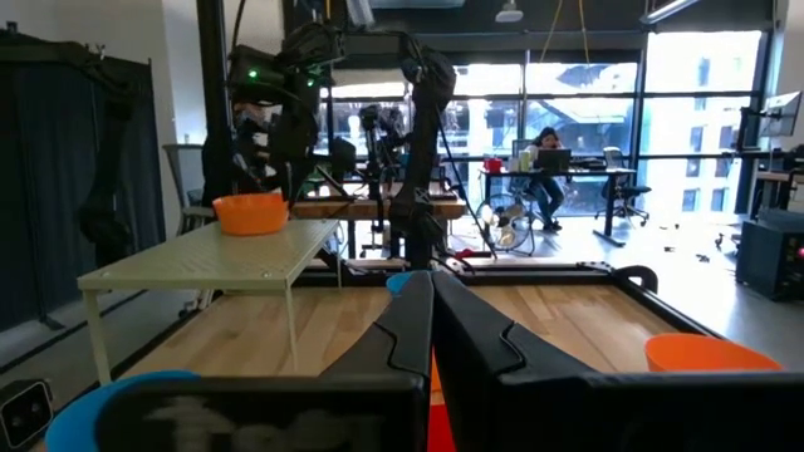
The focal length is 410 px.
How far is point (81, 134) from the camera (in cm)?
280.9
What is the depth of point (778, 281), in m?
2.891
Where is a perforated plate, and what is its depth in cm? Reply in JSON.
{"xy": [207, 259], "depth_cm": 47.6}
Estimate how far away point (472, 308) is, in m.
0.083
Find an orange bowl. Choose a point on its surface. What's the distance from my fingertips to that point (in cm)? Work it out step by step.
Where the fingertips would meet: pixel (439, 294), depth ~ 10.9 cm
Orange bowl: pixel (253, 214), depth ~ 61.2 cm
Forward = object depth - fingertip depth = 61.2 - 10.9 = 50.3 cm
Right of the fingertips ~ -23.0 cm
Down from the fingertips ~ -3.5 cm
Distance = sqrt(forward**2 + right**2 + down**2) = sqrt(50.3**2 + (-23.0)**2 + (-3.5)**2) = 55.4 cm
